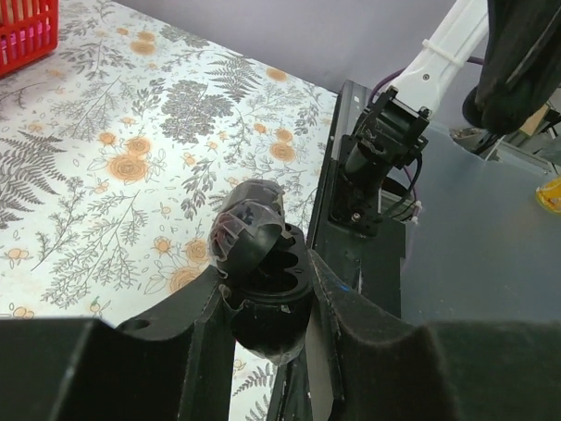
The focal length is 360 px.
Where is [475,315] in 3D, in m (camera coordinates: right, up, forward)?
(0.251, -0.135, 0.467)

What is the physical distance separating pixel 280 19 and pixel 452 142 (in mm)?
414

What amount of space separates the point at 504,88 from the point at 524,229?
0.619 meters

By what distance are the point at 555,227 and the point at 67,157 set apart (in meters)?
0.792

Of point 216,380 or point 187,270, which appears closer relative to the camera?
point 216,380

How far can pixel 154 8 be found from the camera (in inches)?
27.91

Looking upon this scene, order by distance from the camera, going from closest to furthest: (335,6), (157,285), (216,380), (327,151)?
(216,380) < (157,285) < (327,151) < (335,6)

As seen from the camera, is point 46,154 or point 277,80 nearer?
point 46,154

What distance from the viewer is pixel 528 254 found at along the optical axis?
58.1 centimetres

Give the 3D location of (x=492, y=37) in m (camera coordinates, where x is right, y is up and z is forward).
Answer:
(0.073, 0.060, 0.125)

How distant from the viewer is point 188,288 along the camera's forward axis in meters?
0.098

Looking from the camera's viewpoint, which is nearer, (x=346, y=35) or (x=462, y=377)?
(x=462, y=377)

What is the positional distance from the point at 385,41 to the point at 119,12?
19.35 inches

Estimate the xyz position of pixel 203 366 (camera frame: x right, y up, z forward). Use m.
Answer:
(-0.014, -0.029, 0.065)

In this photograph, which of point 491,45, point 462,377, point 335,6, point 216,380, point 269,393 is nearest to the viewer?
point 462,377

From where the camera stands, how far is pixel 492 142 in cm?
72.7

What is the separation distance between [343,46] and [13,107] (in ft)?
1.809

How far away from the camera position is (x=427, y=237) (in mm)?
533

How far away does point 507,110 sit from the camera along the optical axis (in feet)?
0.378

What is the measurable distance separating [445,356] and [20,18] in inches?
23.35

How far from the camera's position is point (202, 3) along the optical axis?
68.5cm

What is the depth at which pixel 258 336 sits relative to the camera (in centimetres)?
9.5

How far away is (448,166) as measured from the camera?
0.674 m
